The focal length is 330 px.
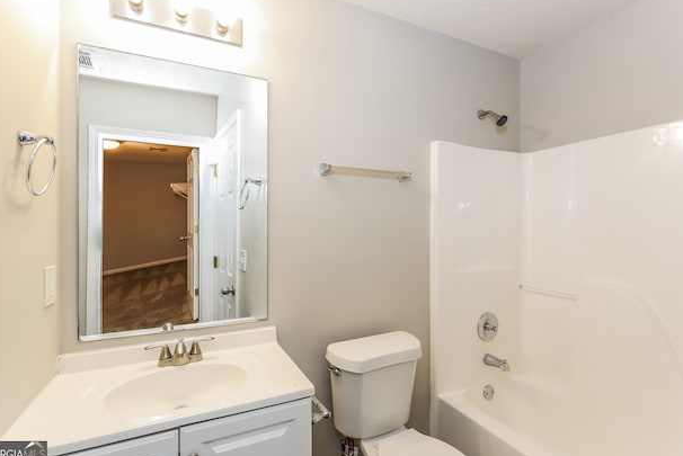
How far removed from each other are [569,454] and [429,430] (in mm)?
709

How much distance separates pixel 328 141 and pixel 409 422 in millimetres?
1581

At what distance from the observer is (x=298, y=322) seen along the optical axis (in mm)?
1551

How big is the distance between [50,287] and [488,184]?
2151 millimetres

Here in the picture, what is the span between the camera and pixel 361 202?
1.70 m

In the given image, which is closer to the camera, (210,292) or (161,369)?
(161,369)

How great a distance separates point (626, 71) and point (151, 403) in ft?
8.91

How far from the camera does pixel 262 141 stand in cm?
149

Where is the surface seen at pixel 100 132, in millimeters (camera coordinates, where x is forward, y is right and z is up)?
(1229, -911, 363)

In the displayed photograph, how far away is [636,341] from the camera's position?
1.61 m

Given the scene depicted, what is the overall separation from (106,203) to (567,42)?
2623 mm

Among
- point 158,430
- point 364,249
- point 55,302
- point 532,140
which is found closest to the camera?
point 158,430

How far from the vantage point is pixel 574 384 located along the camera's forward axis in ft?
6.06

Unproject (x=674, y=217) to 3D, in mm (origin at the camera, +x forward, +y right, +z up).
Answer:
(1509, 1494, 47)

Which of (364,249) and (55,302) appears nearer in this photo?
(55,302)

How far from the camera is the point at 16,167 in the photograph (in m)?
0.87

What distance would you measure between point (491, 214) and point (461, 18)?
112 cm

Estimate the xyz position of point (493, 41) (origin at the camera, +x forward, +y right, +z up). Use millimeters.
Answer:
(2042, 934, 1156)

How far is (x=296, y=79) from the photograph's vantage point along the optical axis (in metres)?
1.54

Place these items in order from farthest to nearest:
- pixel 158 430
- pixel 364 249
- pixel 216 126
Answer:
pixel 364 249, pixel 216 126, pixel 158 430

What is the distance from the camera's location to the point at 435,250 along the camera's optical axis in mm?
1879

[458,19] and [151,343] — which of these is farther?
[458,19]

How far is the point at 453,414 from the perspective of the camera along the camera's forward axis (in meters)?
1.73
